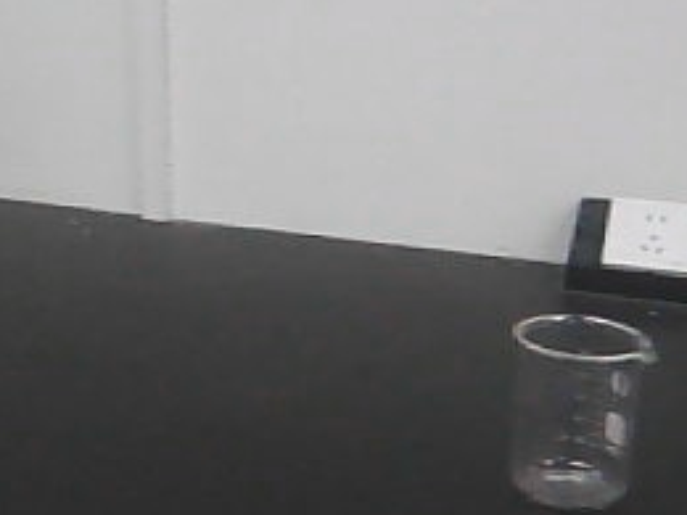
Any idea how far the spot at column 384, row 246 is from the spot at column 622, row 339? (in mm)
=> 544
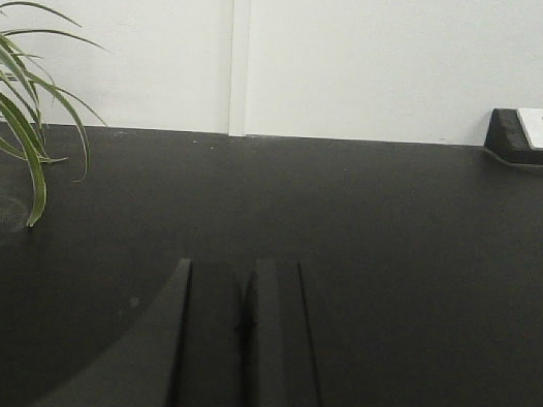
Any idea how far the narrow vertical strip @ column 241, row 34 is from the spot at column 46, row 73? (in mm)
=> 318
